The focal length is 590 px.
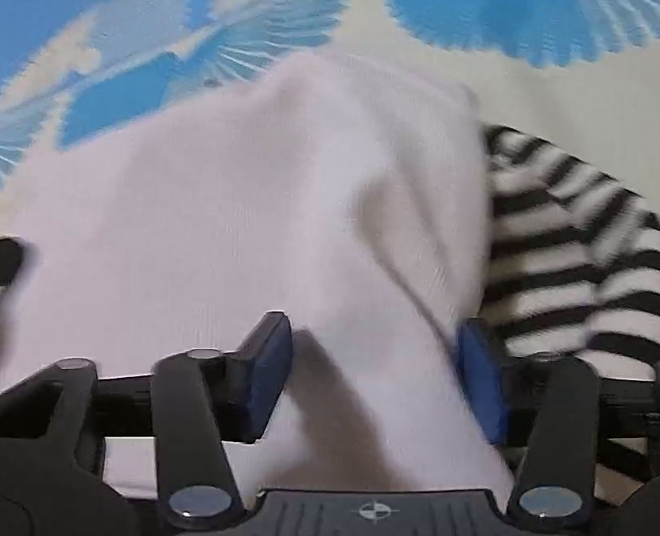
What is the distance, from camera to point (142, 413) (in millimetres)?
90

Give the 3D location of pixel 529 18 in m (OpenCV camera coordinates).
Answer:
(0.112, -0.139, 0.301)

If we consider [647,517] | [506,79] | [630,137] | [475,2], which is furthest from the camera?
[475,2]

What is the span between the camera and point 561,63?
10.87 inches

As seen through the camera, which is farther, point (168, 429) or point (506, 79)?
point (506, 79)

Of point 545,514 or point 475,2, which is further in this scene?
point 475,2

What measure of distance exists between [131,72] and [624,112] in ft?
1.26

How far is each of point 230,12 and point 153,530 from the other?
17.91 inches

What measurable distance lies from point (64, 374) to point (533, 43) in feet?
0.94

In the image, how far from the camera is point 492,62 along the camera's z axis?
0.971ft

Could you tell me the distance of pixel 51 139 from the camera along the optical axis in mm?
465

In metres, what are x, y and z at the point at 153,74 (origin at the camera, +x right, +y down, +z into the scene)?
(-0.144, -0.151, 0.446)

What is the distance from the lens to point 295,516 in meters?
0.06

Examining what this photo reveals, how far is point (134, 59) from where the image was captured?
474mm

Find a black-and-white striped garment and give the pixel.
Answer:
[582,254]

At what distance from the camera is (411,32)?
1.104 ft

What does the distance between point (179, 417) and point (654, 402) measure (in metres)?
0.07

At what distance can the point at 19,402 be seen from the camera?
8.3 centimetres
